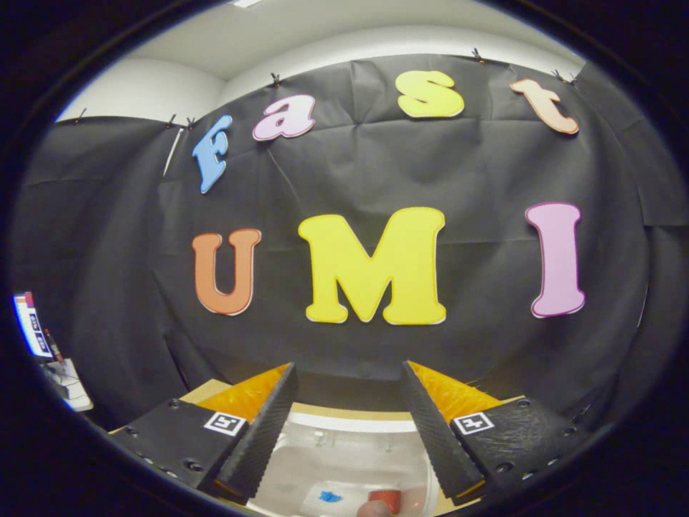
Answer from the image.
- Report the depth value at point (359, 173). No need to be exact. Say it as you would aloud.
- fifty-four centimetres
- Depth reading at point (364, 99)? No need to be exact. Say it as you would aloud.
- fifty-three centimetres
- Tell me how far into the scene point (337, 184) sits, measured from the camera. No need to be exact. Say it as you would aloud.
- fifty-six centimetres
